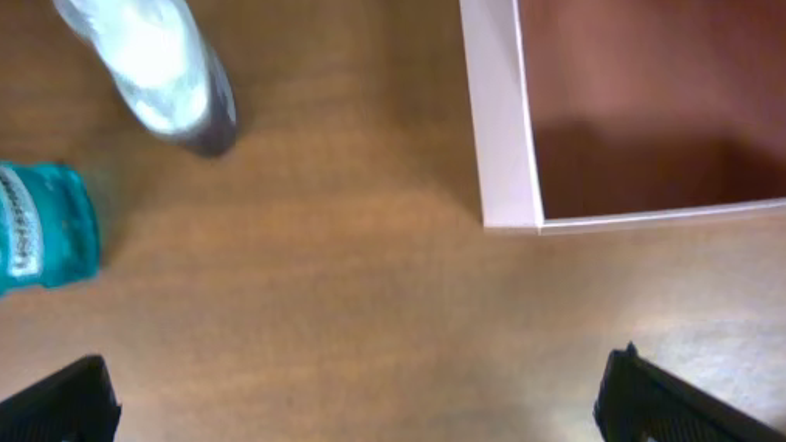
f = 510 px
Robot, is the bottle seen at x=120, y=5 under 40cm from your finger tips? (yes/no)
Answer:
Yes
